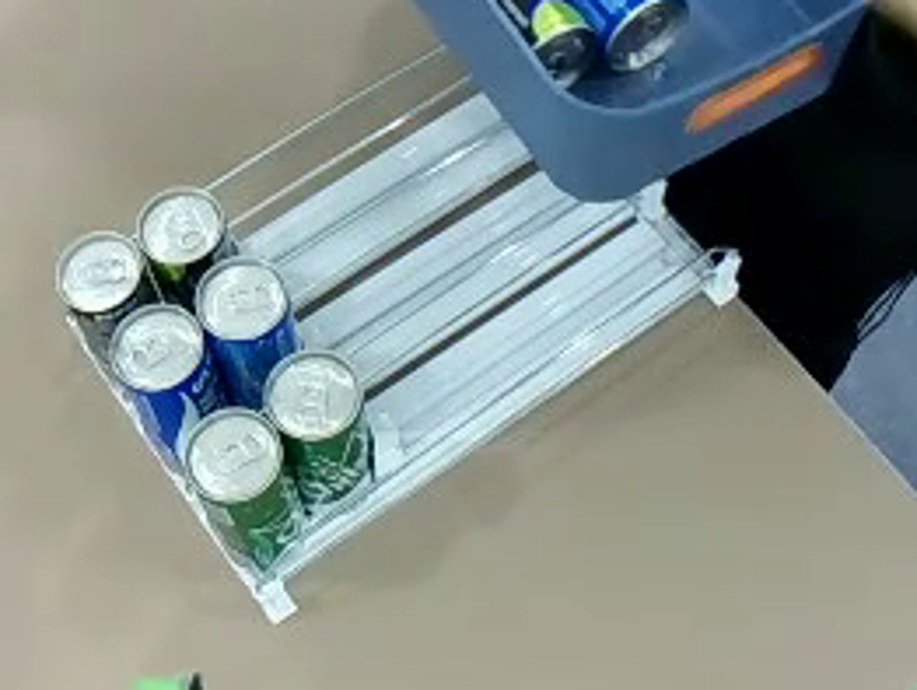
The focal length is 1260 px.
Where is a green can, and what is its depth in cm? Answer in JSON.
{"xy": [236, 464], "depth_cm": 63.7}
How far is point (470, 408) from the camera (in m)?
0.802
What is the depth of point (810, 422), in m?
0.818
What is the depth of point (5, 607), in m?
0.737
